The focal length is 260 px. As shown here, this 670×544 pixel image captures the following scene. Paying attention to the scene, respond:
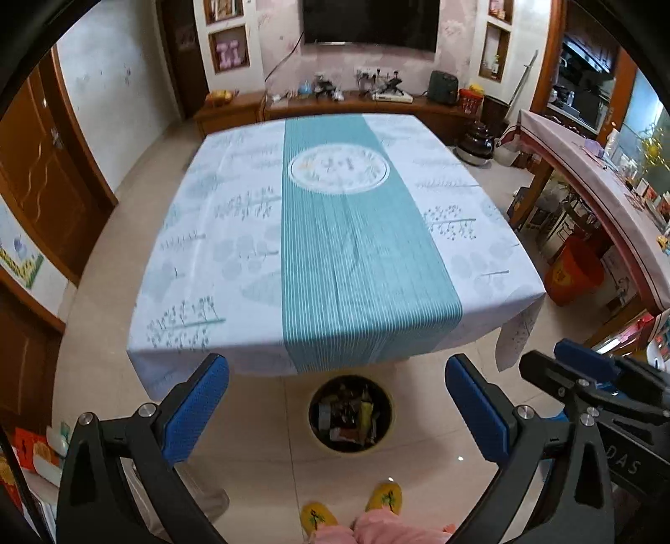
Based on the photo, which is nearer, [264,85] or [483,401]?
[483,401]

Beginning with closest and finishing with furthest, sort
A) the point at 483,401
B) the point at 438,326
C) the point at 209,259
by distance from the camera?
the point at 483,401 < the point at 438,326 < the point at 209,259

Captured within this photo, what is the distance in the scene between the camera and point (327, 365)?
0.356m

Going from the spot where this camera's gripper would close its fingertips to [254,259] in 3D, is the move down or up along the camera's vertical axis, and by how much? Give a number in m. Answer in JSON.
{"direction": "up", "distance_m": 0.068}

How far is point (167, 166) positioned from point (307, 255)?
232.3 cm

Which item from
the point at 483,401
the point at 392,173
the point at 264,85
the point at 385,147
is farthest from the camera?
the point at 264,85

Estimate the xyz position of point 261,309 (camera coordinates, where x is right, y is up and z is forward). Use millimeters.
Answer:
(-88, -32, 307)

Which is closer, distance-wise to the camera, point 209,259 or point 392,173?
point 209,259

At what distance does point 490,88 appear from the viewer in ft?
5.001

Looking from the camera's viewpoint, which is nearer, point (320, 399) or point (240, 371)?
point (240, 371)

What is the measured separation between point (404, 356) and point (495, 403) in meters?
0.334

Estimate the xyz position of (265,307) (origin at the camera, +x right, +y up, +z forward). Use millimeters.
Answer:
(-84, -30, 309)

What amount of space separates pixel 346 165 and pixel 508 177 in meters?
1.972

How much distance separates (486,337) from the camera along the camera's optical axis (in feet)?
3.057

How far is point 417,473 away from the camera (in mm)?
668

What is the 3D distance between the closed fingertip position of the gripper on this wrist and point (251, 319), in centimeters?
19.7

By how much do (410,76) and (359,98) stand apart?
22.95 inches

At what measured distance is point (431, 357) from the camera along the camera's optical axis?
2.959 ft

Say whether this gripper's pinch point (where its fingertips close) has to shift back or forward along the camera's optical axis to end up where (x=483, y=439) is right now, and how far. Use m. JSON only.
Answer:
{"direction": "back", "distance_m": 0.063}

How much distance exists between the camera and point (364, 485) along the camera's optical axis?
0.659 m

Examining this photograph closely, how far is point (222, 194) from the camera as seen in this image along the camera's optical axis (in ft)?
1.442

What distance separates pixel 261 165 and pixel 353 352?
419mm

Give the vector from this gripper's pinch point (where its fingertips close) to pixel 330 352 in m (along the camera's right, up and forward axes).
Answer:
(-0.004, -0.051, 0.185)

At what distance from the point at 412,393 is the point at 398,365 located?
11.6 centimetres

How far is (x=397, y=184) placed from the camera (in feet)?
1.452

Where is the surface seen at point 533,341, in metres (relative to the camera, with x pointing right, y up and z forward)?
(0.921, -0.267, 0.904)

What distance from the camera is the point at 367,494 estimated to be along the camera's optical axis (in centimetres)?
64.0
